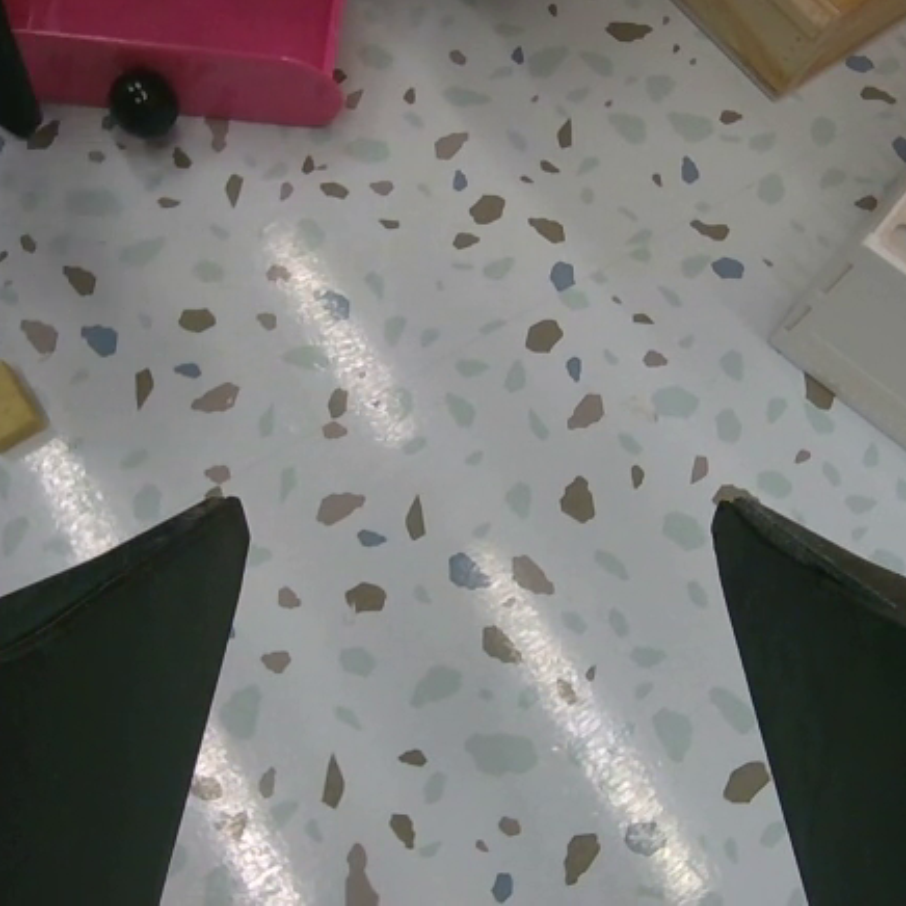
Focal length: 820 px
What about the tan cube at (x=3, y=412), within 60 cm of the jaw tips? Yes.
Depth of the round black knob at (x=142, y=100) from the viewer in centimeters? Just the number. 36.2
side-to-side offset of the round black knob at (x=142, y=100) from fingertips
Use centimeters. left: 15.2
